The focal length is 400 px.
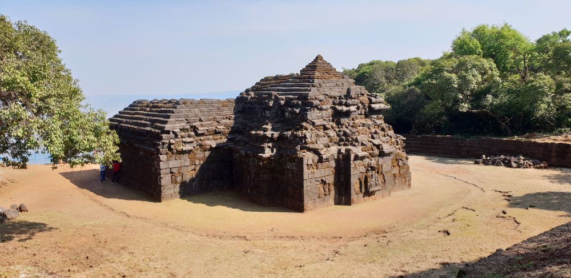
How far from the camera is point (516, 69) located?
30.7 m

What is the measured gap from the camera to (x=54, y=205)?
585 inches

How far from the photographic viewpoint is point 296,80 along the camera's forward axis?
1697 cm

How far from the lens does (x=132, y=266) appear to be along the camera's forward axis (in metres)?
9.33

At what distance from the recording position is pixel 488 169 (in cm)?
2055

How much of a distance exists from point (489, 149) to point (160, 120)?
18.2m

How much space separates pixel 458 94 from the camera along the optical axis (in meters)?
25.0

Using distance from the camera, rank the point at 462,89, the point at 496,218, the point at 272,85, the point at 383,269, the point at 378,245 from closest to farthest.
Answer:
the point at 383,269 → the point at 378,245 → the point at 496,218 → the point at 272,85 → the point at 462,89

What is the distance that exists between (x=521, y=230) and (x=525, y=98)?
1389 centimetres

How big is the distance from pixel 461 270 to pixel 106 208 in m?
12.0

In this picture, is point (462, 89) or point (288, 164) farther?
point (462, 89)

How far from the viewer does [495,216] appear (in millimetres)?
12703

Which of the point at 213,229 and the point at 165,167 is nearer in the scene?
the point at 213,229

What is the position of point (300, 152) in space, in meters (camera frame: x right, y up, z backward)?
(0.51, -0.44, -13.60)

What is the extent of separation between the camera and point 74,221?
12852mm

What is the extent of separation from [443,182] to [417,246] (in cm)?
853

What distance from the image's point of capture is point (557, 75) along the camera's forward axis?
24969 millimetres

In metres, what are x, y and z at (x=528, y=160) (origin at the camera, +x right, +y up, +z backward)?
(12.50, -1.12, -20.83)

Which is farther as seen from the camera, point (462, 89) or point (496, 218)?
point (462, 89)

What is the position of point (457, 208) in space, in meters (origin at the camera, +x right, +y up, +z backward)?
(5.86, -2.37, -13.77)

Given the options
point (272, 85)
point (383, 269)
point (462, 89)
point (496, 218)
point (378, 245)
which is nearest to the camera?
point (383, 269)

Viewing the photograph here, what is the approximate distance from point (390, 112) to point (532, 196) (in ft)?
53.6

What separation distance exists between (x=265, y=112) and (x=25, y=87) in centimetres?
880
